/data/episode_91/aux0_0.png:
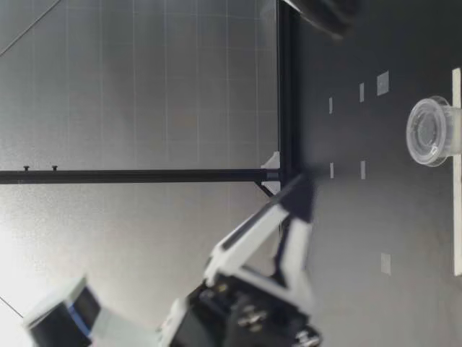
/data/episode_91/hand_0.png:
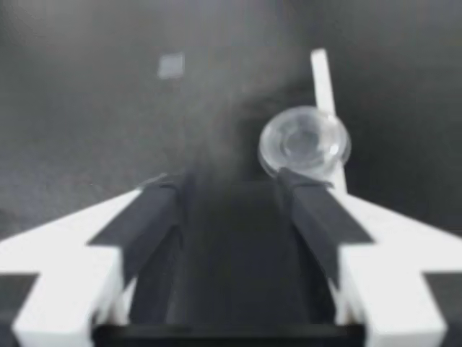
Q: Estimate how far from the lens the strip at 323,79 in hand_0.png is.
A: about 30.4 centimetres
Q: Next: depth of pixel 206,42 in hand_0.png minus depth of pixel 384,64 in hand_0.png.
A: about 4.9 centimetres
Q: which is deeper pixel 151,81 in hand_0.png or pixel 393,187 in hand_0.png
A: pixel 151,81 in hand_0.png
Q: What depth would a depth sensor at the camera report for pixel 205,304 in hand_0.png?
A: about 23.3 centimetres
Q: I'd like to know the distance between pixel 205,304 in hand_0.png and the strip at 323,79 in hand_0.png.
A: about 16.5 centimetres
